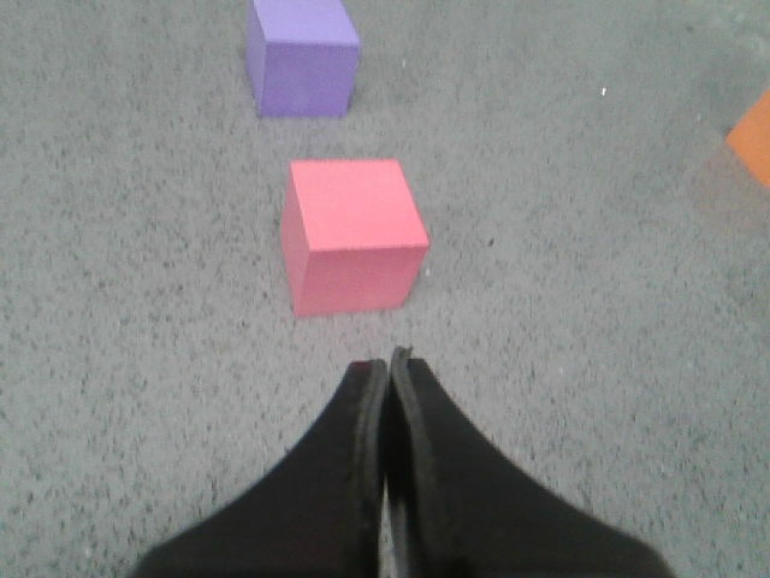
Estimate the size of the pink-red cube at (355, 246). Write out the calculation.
Actual size: about 7.8 cm
Endpoints: (354, 161), (356, 310)
Apparent size = sqrt((356 - 354)^2 + (310 - 161)^2) = 149 px
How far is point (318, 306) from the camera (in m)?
0.305
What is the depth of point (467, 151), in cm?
42.7
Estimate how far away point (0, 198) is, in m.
0.315
